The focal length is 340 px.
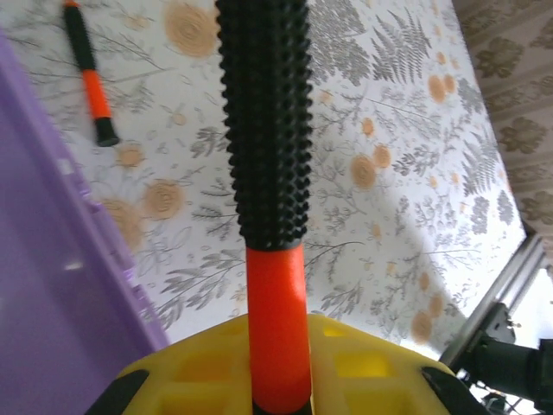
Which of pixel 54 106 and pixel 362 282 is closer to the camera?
pixel 54 106

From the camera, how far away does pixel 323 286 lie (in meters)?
0.32

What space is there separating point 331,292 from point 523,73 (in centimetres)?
51.3

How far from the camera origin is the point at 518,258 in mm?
577

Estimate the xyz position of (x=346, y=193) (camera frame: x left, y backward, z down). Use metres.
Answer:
(-0.070, -0.354, -0.016)

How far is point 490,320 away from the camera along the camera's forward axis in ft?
1.58

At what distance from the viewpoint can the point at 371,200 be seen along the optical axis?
1.231 feet

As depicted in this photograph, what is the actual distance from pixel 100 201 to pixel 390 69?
37.1cm

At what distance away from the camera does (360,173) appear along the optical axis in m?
0.37

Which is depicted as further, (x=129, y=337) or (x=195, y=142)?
(x=195, y=142)

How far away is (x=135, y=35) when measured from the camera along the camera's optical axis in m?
0.25

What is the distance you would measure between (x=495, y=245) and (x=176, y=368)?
0.59 m

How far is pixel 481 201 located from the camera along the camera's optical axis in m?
0.52

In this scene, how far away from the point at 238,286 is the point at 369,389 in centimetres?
22.3

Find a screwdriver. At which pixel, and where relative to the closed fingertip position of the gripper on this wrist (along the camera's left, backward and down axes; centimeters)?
[275,295], offset (0.2, 4.0, -2.0)

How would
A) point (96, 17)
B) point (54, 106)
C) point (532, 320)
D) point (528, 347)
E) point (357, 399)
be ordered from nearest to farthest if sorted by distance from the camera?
point (357, 399) → point (54, 106) → point (96, 17) → point (528, 347) → point (532, 320)

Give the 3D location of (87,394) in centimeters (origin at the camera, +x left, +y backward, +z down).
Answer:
(11.8, -20.5, 11.5)

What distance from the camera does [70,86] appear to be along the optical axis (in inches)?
8.67
